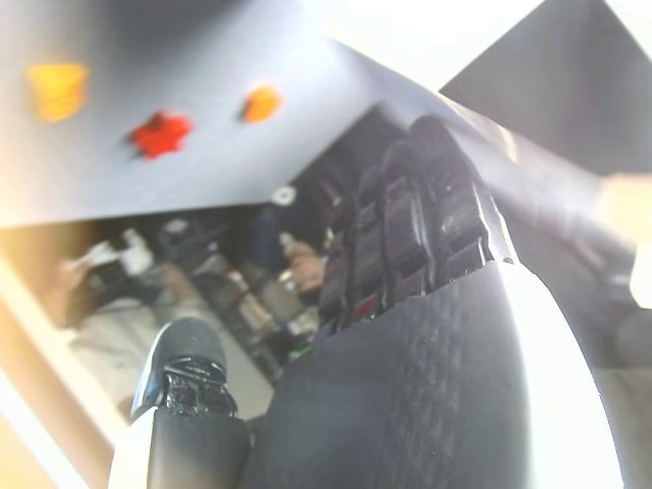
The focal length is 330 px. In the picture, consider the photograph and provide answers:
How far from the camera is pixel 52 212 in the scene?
0.352 meters

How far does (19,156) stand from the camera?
10.55 inches

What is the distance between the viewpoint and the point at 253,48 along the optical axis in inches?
13.45

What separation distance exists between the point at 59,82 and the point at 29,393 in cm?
43.0

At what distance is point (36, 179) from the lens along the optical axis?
0.985ft

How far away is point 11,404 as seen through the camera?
1.353 feet

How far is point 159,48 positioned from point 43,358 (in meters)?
0.472

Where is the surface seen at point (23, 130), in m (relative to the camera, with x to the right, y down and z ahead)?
(-0.251, -0.100, 0.251)

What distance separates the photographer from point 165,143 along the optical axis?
1.171ft

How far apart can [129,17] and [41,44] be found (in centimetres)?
6.0

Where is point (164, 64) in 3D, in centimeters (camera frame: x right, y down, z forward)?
(-16.0, -17.0, 28.8)

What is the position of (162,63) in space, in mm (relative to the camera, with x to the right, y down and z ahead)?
(-161, -169, 286)

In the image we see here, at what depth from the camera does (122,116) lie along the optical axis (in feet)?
1.008

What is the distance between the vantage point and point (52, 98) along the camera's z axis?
0.225 metres

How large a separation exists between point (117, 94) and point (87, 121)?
0.120 ft

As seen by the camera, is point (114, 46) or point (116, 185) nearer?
point (114, 46)

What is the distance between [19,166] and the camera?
0.905 feet

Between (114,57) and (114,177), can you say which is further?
(114,177)

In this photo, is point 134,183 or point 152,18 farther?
point 134,183

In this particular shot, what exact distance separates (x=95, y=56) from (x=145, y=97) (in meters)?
0.065
